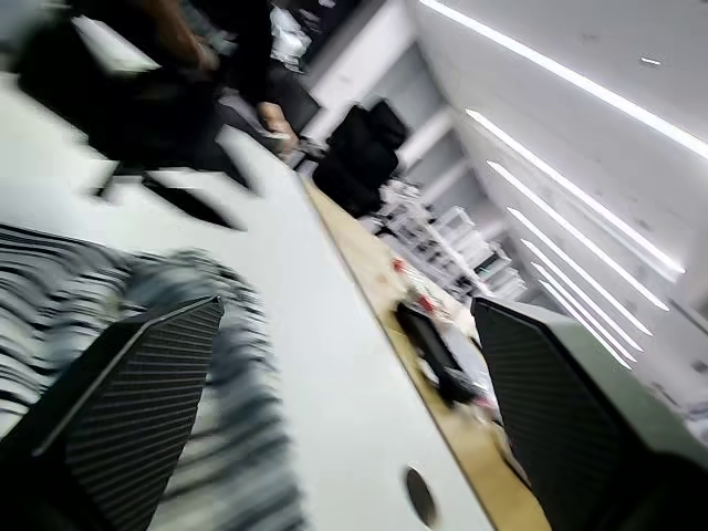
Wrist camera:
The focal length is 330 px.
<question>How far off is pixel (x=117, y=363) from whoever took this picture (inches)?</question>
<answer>Looks like 2.3 in.</answer>
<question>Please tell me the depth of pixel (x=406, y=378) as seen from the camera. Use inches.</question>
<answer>It's roughly 17.7 in from the lens.</answer>
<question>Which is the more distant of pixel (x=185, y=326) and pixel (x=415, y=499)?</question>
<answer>Farther: pixel (x=415, y=499)</answer>
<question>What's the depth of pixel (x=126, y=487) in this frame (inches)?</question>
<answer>That's 2.4 in.</answer>
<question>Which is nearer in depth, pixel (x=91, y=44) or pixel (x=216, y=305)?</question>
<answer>That would be pixel (x=216, y=305).</answer>
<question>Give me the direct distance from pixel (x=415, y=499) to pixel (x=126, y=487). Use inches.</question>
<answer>11.5 in or so.</answer>
